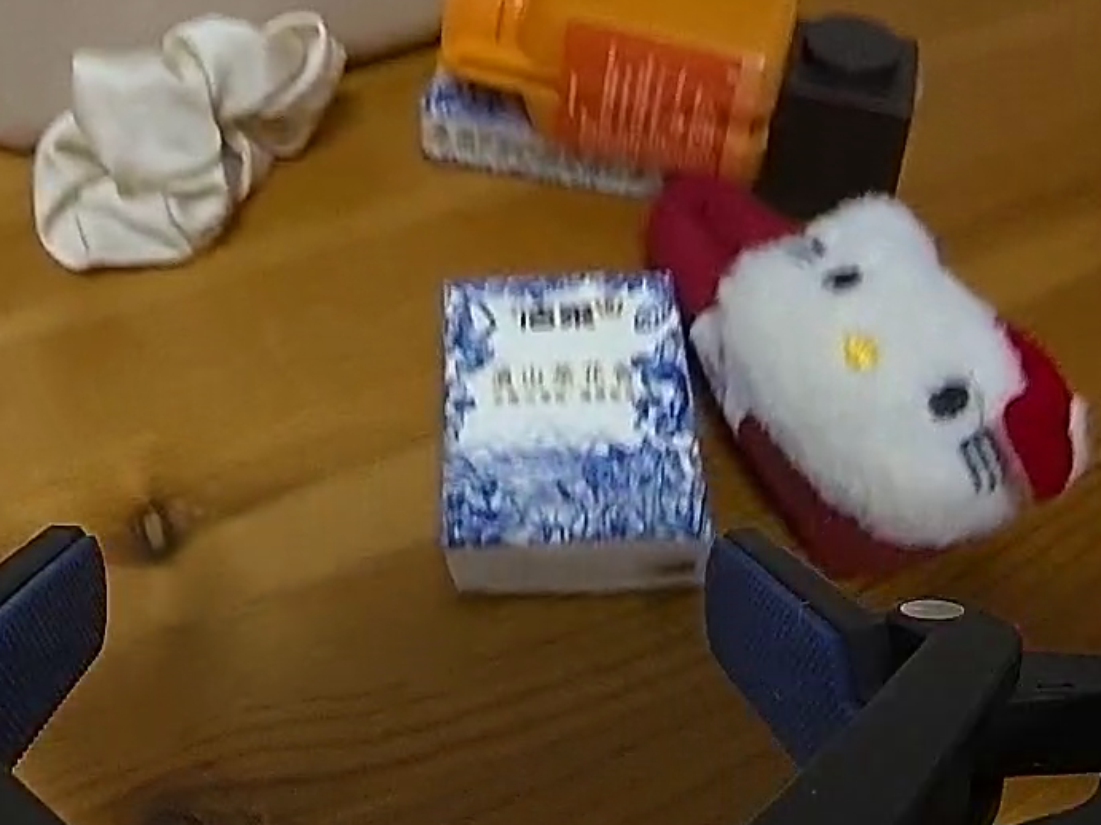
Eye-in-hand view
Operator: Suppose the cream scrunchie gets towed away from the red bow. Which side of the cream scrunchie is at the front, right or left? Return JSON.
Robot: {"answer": "left"}
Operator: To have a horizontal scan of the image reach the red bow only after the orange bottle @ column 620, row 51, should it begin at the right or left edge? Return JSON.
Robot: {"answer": "left"}
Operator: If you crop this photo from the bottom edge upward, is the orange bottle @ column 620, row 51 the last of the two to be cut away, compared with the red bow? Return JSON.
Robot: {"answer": "yes"}
